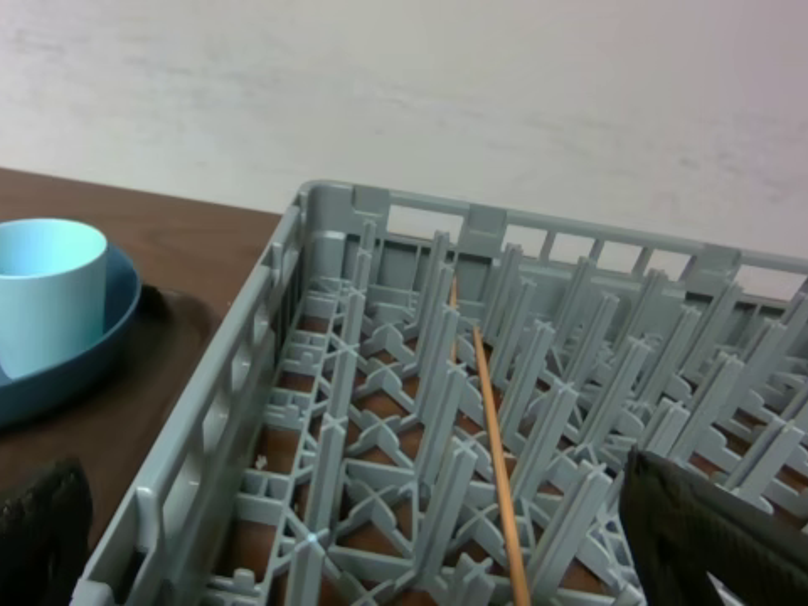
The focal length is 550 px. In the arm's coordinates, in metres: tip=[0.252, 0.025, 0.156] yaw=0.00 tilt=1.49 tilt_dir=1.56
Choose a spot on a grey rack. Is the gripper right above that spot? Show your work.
Grey rack: pixel (724, 377)
Going straight down, the gripper lands: below the image
Error right in the image ≈ 0.230 m
Error up in the image ≈ 0.187 m
Image right, in the arm's axes = (cos(yaw), sin(yaw)) = (cos(0.00), sin(0.00)) = (1.000, 0.000)
Image up, in the arm's axes = (-sin(yaw), cos(yaw)) = (0.000, 1.000)
Move = error right × image right + error up × image up = 0.230 × (1.000, 0.000) + 0.187 × (0.000, 1.000) = (0.230, 0.187) m
Goal = tip + move = (0.252, 0.025) + (0.230, 0.187) = (0.482, 0.212) m
Distance to move = √(0.230² + 0.187²) = 0.296 m
Lined up (within 0.02 m)? 0.296 ≥ 0.02, so no
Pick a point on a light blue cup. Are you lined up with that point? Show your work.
Light blue cup: pixel (32, 260)
Going straight down, the gripper lands: below the image
Error right in the image ≈ -0.186 m
Error up in the image ≈ 0.239 m
Image right, in the arm's axes = (cos(yaw), sin(yaw)) = (cos(0.00), sin(0.00)) = (1.000, 0.000)
Image up, in the arm's axes = (-sin(yaw), cos(yaw)) = (0.000, 1.000)
Move = error right × image right + error up × image up = -0.186 × (1.000, 0.000) + 0.239 × (0.000, 1.000) = (-0.186, 0.239) m
Goal = tip + move = (0.252, 0.025) + (-0.186, 0.239) = (0.066, 0.264) m
Distance to move = √((-0.186)² + 0.239²) = 0.303 m
Lined up (within 0.02 m)? 0.303 ≥ 0.02, so no
